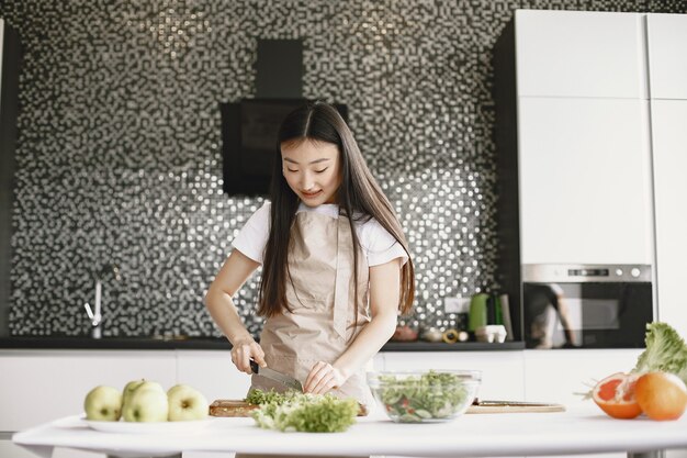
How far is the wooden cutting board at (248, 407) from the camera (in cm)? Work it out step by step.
Edge pixels: (209, 407), (366, 408)
Actual size ≈ 30.8 cm
Size in the image = √((366 − 209)² + (408 − 407)²) = 157 px
Focal length ≈ 850 px
Depth = focal length × actual size / size in the image = 850 × 30.8 / 157 = 166.8 cm
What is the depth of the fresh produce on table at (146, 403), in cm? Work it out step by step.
Edge pixels: (84, 401), (207, 401)
Actual size ≈ 20.7 cm
Size in the image = 207 − 84 = 123 px
Depth = focal length × actual size / size in the image = 850 × 20.7 / 123 = 143.0 cm
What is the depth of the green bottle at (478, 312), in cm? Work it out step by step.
Edge pixels: (478, 293), (476, 331)
Actual size ≈ 17.4 cm
Size in the image = √((478 − 476)² + (331 − 293)²) = 38 px
Depth = focal length × actual size / size in the image = 850 × 17.4 / 38 = 389.2 cm
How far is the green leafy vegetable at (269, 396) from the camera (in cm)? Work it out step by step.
Edge pixels: (248, 392), (299, 395)
Actual size ≈ 9.8 cm
Size in the image = √((299 − 248)² + (395 − 392)²) = 51 px
Depth = focal length × actual size / size in the image = 850 × 9.8 / 51 = 163.3 cm
